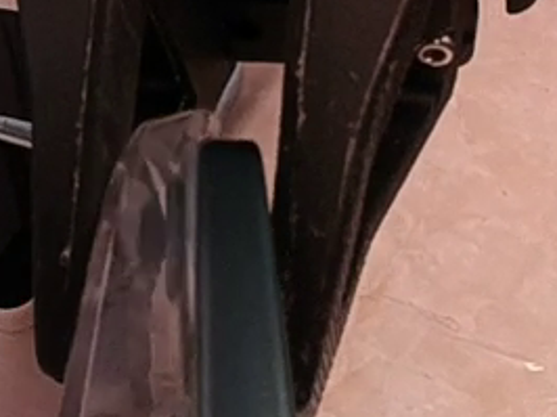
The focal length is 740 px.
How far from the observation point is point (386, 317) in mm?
245

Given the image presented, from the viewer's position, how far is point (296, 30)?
8.6 cm

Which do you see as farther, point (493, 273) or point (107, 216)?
point (493, 273)

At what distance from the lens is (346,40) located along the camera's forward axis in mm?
85

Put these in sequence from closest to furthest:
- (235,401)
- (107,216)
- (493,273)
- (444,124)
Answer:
(235,401) → (107,216) → (493,273) → (444,124)

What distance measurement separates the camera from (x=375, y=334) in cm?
24.1

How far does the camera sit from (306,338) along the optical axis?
88 mm

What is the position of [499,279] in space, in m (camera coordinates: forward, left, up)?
(0.256, -0.079, -0.026)

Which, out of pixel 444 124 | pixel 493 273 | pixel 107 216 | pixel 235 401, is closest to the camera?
pixel 235 401

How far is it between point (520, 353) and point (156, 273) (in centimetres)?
19.2

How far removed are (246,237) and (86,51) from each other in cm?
3.3

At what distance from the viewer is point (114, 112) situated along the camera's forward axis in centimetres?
9.0

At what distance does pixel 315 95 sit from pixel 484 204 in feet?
0.685

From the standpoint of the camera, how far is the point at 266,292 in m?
0.069

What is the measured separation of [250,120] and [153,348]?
9.57 inches

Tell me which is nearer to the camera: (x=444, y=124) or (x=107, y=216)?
(x=107, y=216)

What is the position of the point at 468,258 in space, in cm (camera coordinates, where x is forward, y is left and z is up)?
(26.2, -6.8, -1.8)

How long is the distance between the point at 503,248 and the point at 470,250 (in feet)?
0.043

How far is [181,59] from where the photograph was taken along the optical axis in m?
0.116

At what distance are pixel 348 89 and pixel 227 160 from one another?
1.6 cm

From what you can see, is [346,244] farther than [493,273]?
No

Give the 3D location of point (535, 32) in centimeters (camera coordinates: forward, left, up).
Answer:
(35.6, -13.2, 8.7)

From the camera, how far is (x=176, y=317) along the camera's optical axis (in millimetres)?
68
